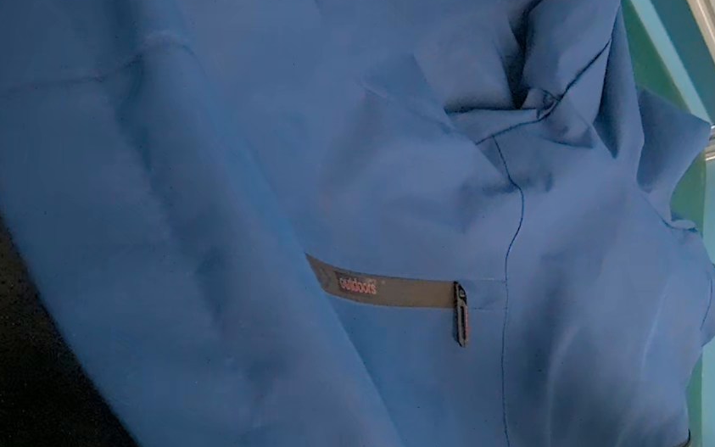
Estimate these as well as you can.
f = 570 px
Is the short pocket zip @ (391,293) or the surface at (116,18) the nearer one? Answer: the surface at (116,18)
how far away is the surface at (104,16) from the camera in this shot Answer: 123 mm
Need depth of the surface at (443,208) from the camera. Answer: 274 mm
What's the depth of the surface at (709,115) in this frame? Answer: 785 mm
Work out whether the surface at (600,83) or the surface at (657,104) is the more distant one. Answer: the surface at (657,104)
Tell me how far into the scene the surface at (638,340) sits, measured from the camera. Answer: 328 mm
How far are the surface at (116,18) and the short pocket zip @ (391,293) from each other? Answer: 156 mm
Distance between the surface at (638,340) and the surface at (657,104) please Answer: 193 mm
